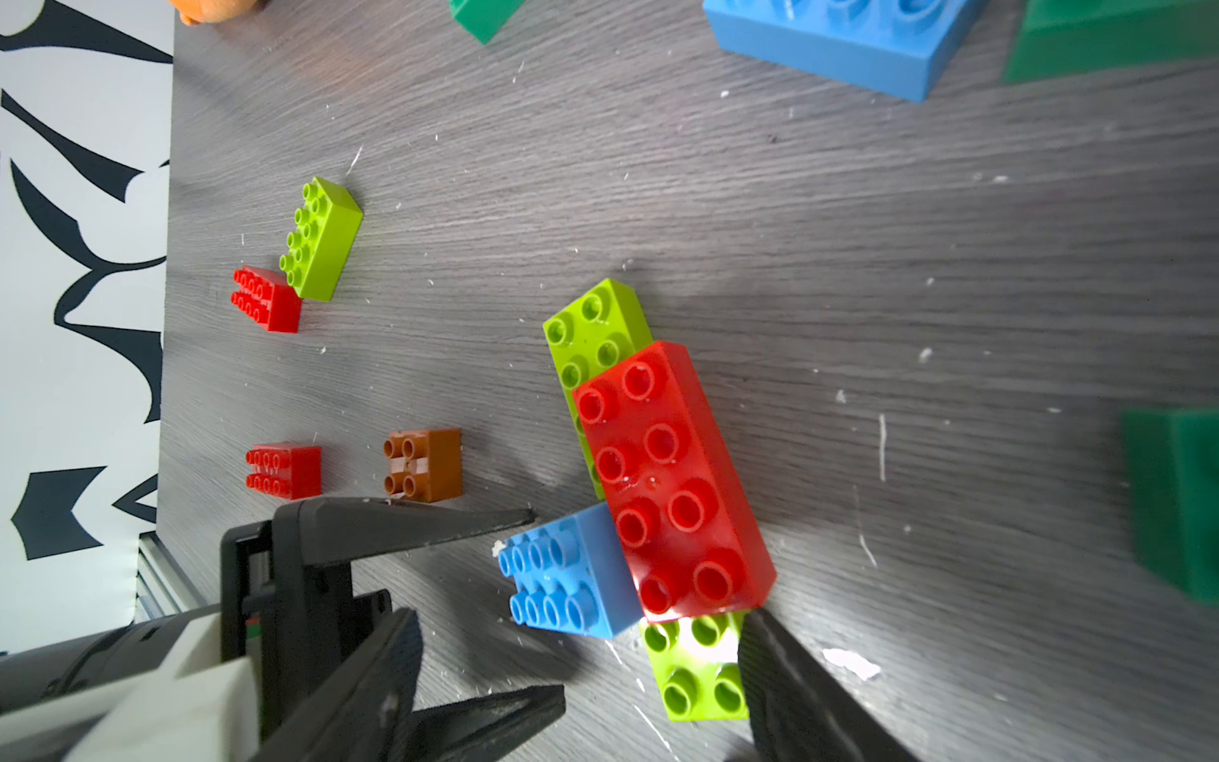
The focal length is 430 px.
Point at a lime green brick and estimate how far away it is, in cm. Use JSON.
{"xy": [327, 218], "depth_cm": 26.0}
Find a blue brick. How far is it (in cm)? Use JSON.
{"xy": [565, 562], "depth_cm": 12.1}
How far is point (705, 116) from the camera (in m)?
0.145
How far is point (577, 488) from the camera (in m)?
0.175
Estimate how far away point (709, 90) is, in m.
0.144
